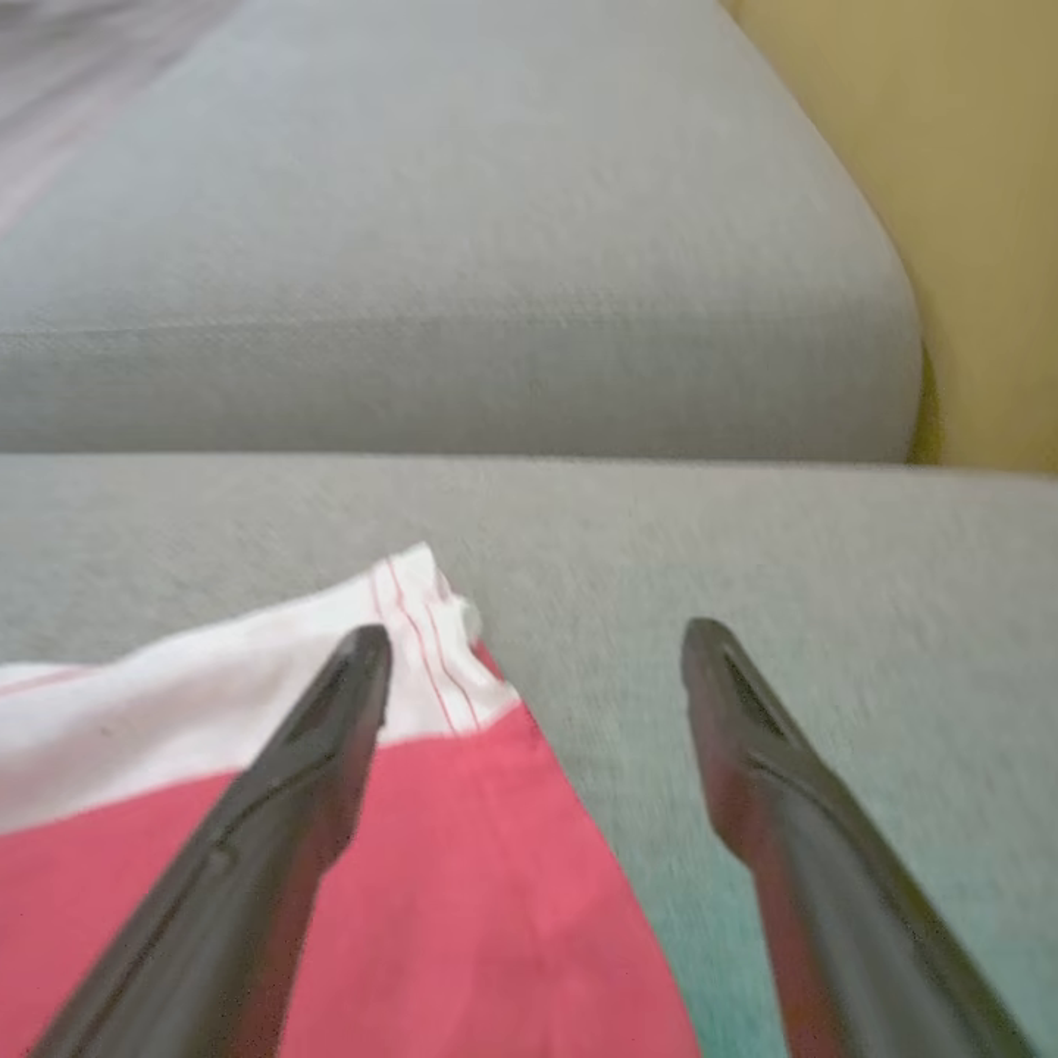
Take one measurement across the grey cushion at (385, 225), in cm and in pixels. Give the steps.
Actual size ≈ 50.8 cm
Edges: (21, 221), (882, 231)
Apparent size = √((882 - 21)² + (231 - 221)²) = 861 px
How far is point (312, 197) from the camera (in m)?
0.41
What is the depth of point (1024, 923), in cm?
13.4
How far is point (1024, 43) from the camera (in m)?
0.35
